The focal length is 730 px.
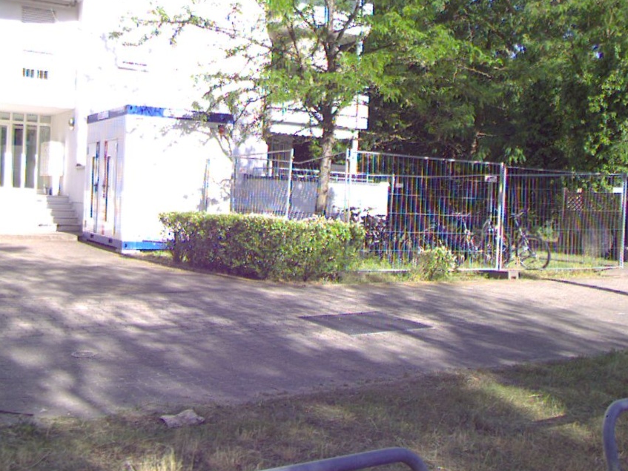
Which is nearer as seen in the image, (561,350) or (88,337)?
(88,337)

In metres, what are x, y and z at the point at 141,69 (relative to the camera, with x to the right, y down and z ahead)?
(-4.90, -4.52, 20.05)

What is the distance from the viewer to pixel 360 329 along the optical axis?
25.0 ft

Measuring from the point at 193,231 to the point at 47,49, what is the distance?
1021 centimetres

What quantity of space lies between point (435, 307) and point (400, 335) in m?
1.76

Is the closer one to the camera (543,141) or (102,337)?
(102,337)

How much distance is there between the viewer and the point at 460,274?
1354cm

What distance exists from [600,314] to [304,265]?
3891 mm

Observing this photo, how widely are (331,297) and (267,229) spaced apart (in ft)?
5.04

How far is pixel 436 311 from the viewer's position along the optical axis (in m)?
9.05

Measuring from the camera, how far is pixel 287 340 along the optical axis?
6.90 meters

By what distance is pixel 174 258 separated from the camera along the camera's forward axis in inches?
504

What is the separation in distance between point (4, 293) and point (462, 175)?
23819mm

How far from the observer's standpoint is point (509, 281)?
12.4 metres

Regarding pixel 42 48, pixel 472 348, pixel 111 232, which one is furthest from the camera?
pixel 42 48

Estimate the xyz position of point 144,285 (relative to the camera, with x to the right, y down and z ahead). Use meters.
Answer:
(-2.13, 0.60, 8.95)

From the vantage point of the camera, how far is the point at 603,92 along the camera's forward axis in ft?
74.9

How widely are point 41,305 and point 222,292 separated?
2.45m

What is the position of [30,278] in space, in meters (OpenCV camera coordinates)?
(-3.61, 0.53, 8.88)

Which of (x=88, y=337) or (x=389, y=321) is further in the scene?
(x=389, y=321)

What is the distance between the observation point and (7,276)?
884 cm

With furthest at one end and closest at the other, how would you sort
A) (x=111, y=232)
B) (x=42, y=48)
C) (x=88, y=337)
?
(x=42, y=48)
(x=111, y=232)
(x=88, y=337)

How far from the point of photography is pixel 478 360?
22.7ft
